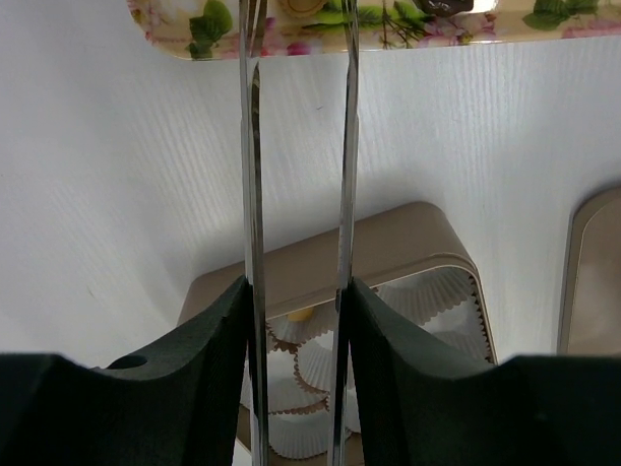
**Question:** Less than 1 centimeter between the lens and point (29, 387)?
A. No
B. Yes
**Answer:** A. No

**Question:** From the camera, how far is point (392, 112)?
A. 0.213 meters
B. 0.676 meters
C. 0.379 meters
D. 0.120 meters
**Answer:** A. 0.213 meters

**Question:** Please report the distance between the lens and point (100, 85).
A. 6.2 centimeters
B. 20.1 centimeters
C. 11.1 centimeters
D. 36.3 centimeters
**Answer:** B. 20.1 centimeters

